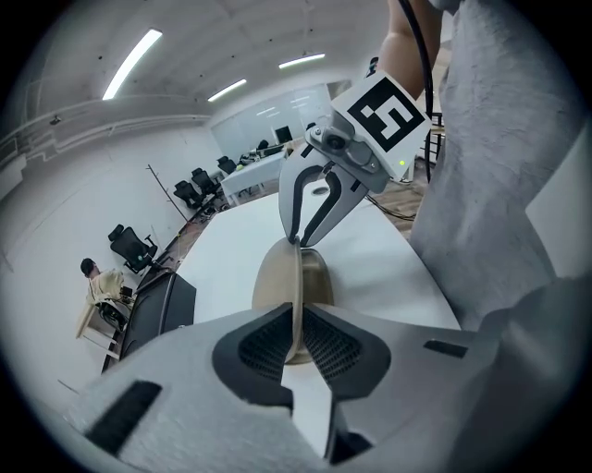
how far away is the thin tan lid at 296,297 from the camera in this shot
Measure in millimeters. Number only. 118
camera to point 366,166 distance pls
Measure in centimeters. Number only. 12.3
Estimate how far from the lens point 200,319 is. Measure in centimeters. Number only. 21.1
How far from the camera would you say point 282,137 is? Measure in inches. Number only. 144.3
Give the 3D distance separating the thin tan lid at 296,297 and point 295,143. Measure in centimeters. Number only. 401.9
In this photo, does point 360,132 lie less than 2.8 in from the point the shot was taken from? No.
